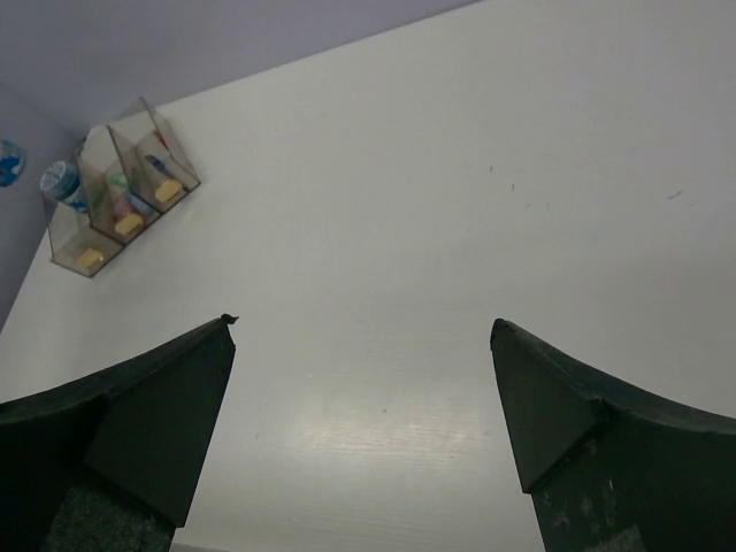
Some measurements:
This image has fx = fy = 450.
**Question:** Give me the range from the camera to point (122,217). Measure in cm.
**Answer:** around 66.6 cm

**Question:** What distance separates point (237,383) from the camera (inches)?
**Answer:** around 20.2 in

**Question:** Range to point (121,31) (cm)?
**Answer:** around 72.1 cm

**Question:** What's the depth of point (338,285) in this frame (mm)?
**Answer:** around 515 mm

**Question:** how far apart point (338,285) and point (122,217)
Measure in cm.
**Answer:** around 38.0 cm

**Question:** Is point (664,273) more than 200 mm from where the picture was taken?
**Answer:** yes

